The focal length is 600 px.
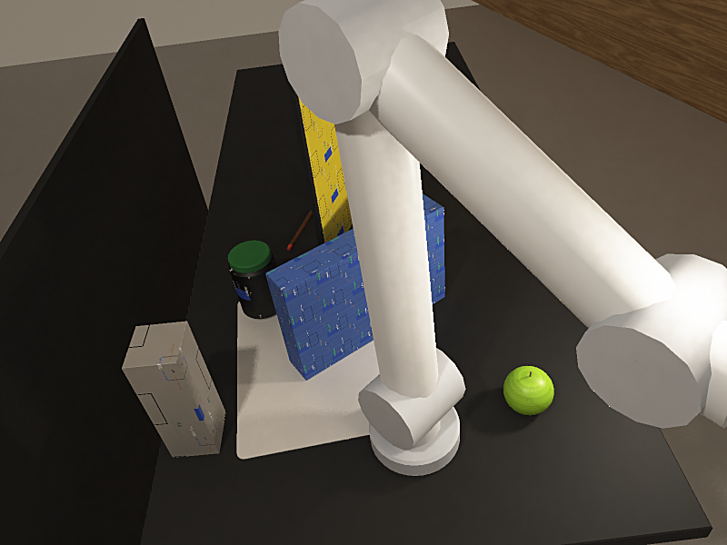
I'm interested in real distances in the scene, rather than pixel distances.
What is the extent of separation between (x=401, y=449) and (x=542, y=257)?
0.44m

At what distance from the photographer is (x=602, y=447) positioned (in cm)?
83.9

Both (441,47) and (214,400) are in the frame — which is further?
(214,400)

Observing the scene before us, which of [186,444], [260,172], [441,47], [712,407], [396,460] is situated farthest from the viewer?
[260,172]

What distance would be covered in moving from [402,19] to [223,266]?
835 mm

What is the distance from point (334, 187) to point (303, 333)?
24.7 centimetres

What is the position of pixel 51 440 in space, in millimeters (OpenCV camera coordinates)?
(-557, 301, 1065)

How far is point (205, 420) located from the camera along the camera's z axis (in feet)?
2.78

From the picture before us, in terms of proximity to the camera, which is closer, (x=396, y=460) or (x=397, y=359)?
(x=397, y=359)

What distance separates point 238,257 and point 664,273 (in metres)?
0.72

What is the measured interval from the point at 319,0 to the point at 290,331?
1.808 ft

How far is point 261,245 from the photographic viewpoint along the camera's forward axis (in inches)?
41.40

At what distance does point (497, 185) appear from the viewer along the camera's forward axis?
0.47m

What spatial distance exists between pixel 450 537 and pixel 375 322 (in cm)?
30.6

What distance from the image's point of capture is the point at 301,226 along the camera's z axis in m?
1.29

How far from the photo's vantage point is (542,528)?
2.505 ft

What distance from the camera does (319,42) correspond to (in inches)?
18.61

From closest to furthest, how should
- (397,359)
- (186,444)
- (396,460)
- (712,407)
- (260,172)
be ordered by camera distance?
1. (712,407)
2. (397,359)
3. (396,460)
4. (186,444)
5. (260,172)

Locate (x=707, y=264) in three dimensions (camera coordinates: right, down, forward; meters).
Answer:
(0.280, -0.006, 0.486)

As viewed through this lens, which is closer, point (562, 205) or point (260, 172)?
point (562, 205)

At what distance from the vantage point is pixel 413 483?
0.83 metres

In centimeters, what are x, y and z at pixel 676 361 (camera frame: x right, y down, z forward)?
(22.6, 6.5, 43.2)

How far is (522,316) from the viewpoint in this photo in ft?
3.41
